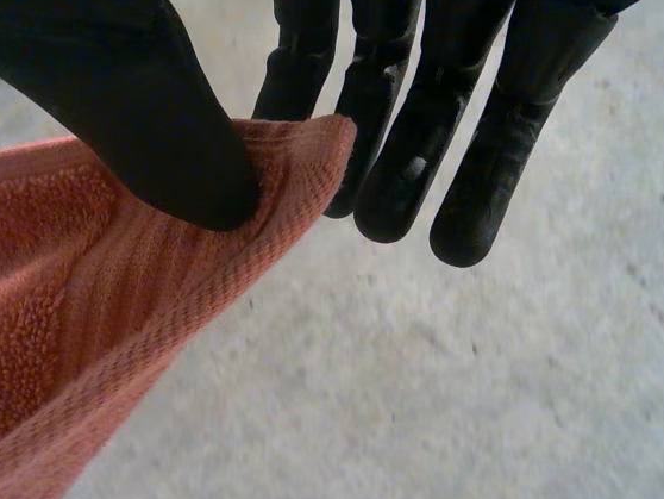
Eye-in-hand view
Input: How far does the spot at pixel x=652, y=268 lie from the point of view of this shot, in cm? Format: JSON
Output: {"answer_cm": 70.8}
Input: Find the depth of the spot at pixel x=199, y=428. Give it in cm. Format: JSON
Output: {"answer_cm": 66.7}
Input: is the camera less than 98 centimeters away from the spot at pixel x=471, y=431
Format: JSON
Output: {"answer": true}
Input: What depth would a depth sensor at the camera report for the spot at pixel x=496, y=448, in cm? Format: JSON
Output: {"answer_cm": 65.0}
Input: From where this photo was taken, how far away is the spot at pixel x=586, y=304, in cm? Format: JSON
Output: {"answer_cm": 69.7}
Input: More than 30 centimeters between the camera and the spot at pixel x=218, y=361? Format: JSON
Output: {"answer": true}
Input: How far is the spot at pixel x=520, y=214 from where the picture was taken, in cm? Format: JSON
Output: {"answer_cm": 73.5}
